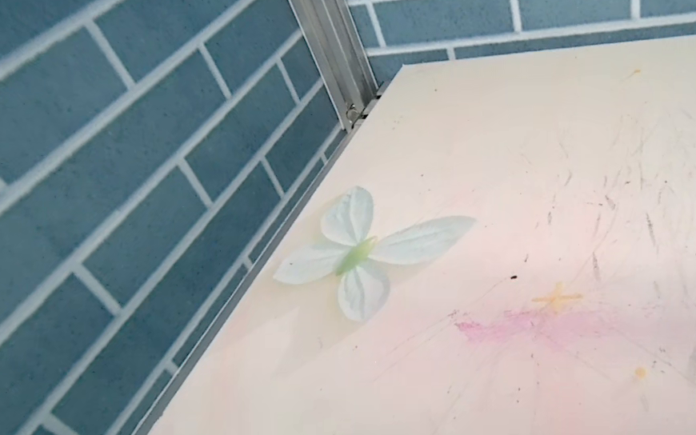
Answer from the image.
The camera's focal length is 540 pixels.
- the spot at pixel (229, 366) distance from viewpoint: 29.4 cm.
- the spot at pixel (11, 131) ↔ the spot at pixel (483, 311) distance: 23.9 cm.
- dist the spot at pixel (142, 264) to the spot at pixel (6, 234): 7.1 cm.
